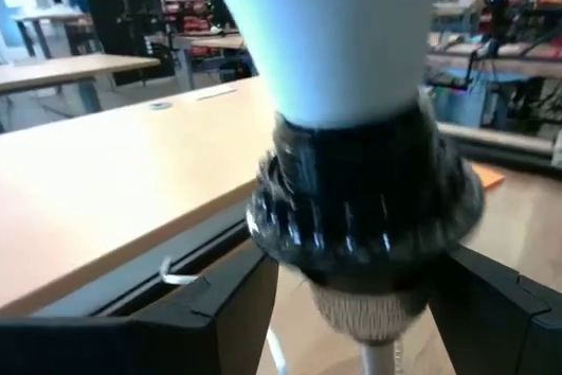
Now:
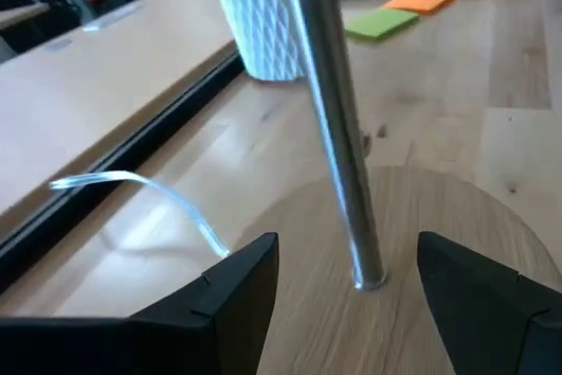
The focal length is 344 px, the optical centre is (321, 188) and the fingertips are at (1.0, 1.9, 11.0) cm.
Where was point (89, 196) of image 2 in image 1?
[159, 290]
